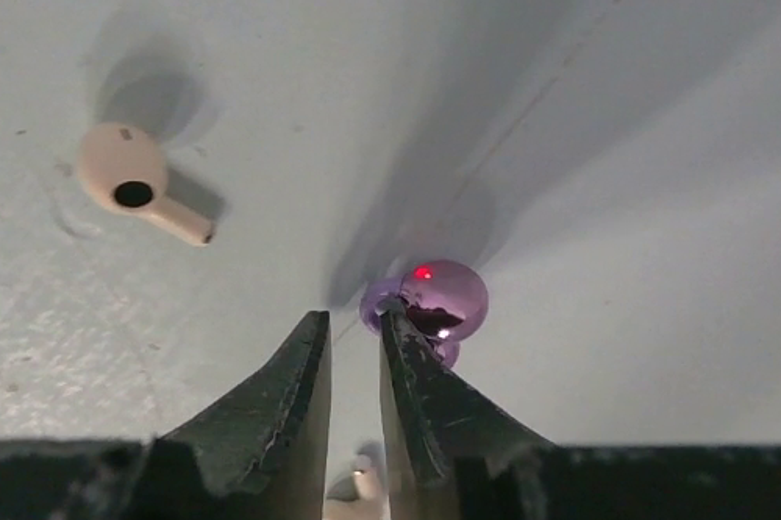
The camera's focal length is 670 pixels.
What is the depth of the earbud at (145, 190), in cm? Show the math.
Real size ≈ 1.2 cm
Edges: (135, 216), (162, 152)
Size in the image = √((162 − 135)² + (216 − 152)²) = 69 px
Distance = focal length × real size ÷ size in the image = 670 × 1.2 ÷ 69 = 11.7 cm
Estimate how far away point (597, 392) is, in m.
0.179
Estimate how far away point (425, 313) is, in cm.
15.0
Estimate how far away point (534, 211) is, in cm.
14.4
